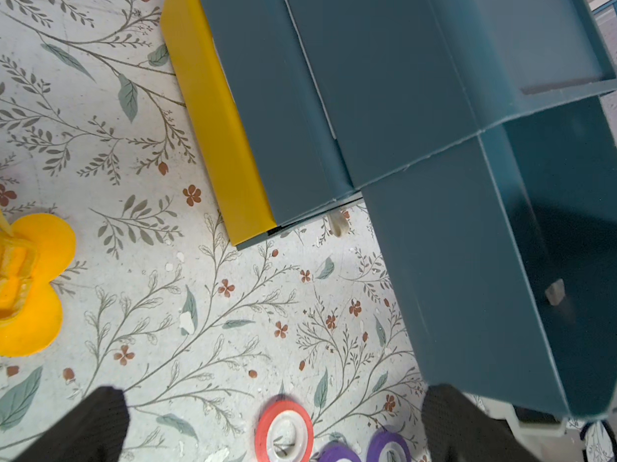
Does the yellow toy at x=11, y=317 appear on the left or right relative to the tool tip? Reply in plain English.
The yellow toy at x=11, y=317 is positioned to the gripper's left.
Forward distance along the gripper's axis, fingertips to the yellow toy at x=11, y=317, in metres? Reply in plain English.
The forward distance from the fingertips along the tool axis to the yellow toy at x=11, y=317 is 0.085 metres.
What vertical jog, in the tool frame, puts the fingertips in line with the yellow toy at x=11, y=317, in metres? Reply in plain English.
In the tool frame, the vertical correction needed to align with the yellow toy at x=11, y=317 is 0.050 metres down.
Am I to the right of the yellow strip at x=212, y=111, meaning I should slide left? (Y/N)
Y
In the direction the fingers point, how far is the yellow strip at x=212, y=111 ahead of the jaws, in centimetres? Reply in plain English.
Looking down the gripper's axis, the fingertips are behind the yellow strip at x=212, y=111 by 19.5 centimetres.
